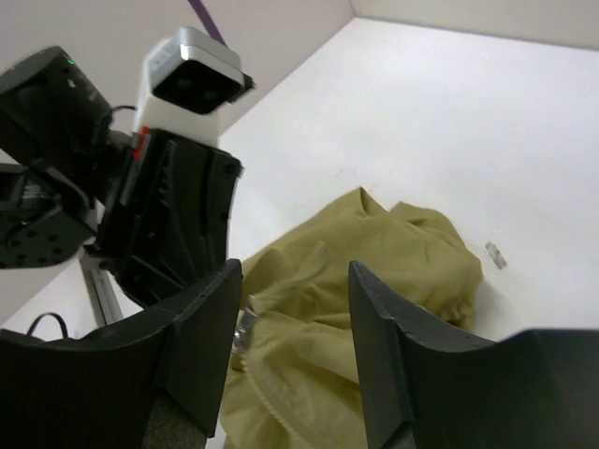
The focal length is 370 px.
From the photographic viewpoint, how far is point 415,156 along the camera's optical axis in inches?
19.19

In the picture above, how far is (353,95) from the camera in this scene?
0.621 metres

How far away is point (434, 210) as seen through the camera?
1.355 feet

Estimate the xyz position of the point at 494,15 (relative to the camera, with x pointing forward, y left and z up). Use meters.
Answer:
(0.535, -0.276, 0.305)

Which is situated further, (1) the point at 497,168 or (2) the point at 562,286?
(1) the point at 497,168

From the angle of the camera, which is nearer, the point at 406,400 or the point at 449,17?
the point at 406,400

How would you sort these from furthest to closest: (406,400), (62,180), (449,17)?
(449,17) → (62,180) → (406,400)

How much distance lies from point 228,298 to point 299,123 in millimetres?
557

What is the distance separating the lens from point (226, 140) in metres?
0.710

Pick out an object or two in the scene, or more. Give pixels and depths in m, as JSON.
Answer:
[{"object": "jacket", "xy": [402, 254], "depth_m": 0.338}]

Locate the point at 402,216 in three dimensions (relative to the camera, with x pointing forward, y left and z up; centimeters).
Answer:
(41.5, -10.7, 0.6)

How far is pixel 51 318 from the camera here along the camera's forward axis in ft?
1.977

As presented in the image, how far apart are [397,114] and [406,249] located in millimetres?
284

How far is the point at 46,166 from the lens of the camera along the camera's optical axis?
9.33 inches

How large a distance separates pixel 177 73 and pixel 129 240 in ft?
0.333

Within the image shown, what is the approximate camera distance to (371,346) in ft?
0.301

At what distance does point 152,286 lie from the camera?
22.0 cm

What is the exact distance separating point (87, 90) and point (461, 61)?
0.521 metres
